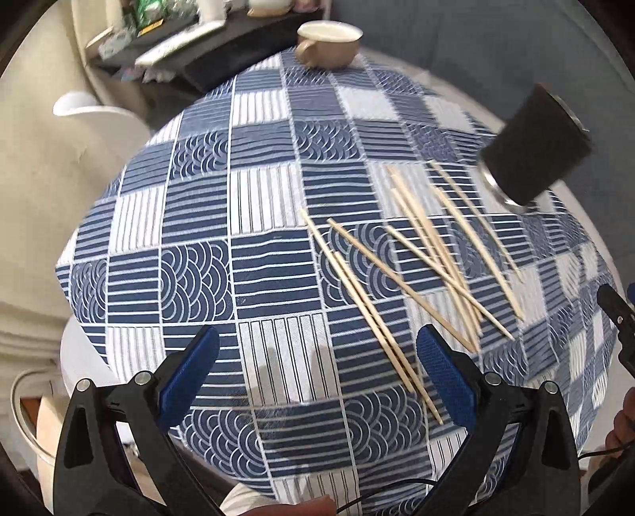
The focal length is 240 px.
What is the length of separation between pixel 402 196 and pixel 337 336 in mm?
157

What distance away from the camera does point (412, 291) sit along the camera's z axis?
0.686 feet

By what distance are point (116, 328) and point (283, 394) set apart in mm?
176

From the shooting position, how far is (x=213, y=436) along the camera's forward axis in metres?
0.157

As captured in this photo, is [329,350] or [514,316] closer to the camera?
[329,350]

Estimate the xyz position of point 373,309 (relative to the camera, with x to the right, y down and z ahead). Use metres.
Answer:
(0.049, 0.043, 0.202)

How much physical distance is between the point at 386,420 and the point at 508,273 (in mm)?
217

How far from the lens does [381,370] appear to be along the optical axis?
188mm

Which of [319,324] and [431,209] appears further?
[431,209]

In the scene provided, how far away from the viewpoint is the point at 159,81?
35.3cm

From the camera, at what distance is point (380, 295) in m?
0.208

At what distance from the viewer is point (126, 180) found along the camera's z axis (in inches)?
8.87

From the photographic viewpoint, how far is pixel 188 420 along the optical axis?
0.520 ft

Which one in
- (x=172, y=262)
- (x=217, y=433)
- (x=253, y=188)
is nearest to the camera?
(x=217, y=433)

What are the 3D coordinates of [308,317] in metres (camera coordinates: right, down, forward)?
(-0.006, 0.048, 0.198)

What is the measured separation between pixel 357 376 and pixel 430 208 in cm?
18.5

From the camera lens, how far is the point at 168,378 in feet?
0.215

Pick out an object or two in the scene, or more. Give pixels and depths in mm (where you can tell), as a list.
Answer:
- beige ceramic cup [330,41]
- round table [273,245]: 214 mm
